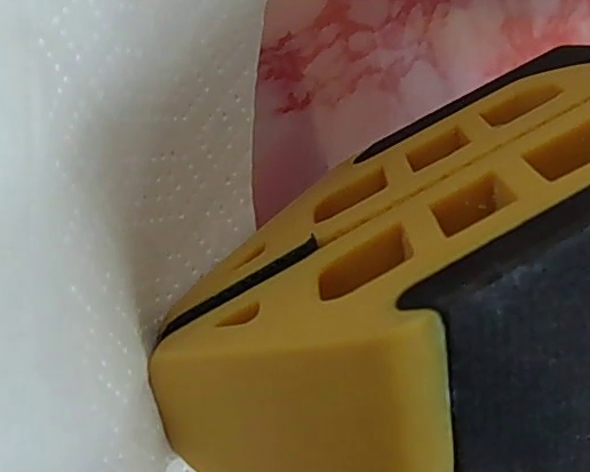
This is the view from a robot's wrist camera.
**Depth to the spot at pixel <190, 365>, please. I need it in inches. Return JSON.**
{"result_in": 3}

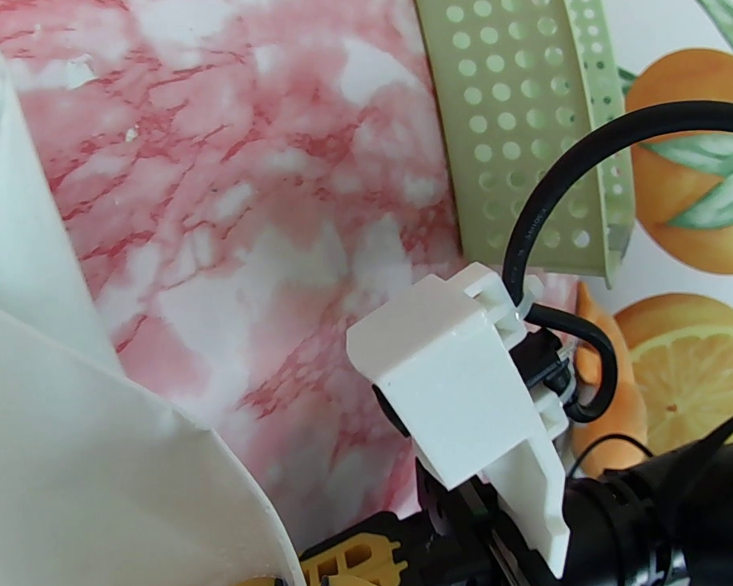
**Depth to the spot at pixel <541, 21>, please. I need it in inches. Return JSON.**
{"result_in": 9}

